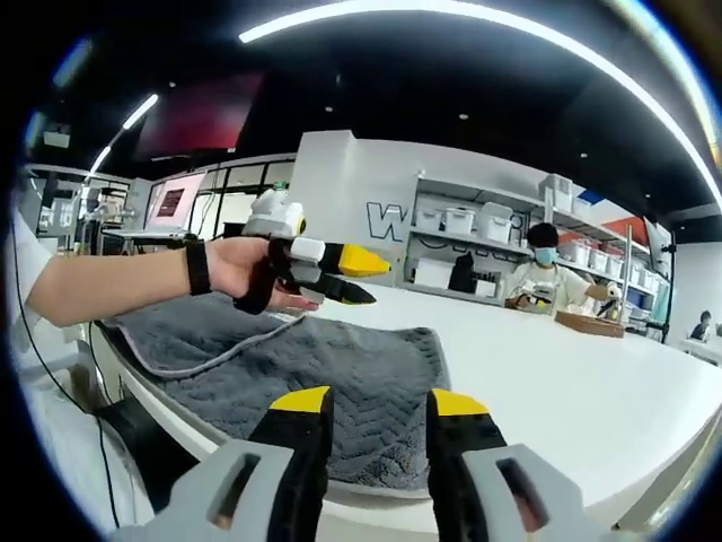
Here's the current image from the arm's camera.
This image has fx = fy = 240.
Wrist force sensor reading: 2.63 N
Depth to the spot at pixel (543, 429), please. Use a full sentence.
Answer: Judging by eye, the spot at pixel (543, 429) is 0.15m from the camera.
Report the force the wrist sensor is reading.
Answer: 2.63 N
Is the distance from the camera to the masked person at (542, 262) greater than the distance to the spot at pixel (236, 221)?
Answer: nope
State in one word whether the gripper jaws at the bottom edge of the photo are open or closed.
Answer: Open
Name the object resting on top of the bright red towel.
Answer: There is no bright red towel in view; the fluffy cloth on the table is dark grey.
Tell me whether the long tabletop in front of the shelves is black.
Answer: No, it's white.
